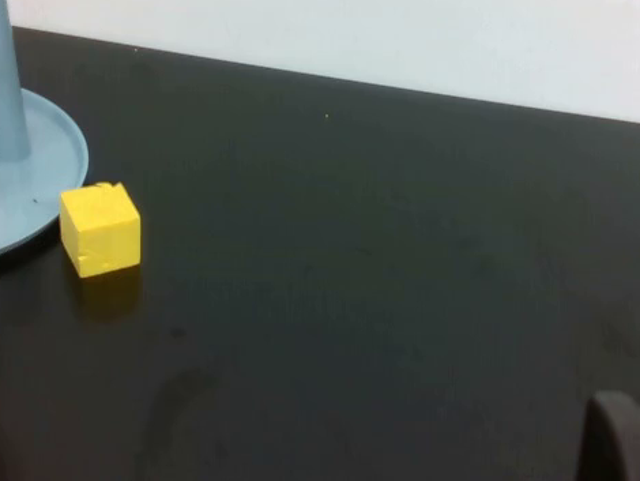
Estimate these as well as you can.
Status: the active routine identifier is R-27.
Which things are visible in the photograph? A yellow cube, a light blue object with a round base and an upright column, a dark surface, a white background and part of a dark object at the lower right edge are visible.
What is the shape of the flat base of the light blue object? Round
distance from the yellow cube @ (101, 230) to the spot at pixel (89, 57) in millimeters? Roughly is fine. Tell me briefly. Approximately 172 mm.
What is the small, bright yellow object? The small, bright yellow object is a cube-shaped block.
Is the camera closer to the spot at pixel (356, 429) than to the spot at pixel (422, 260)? Yes.
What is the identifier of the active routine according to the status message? The identifier of the active routine is R-27.
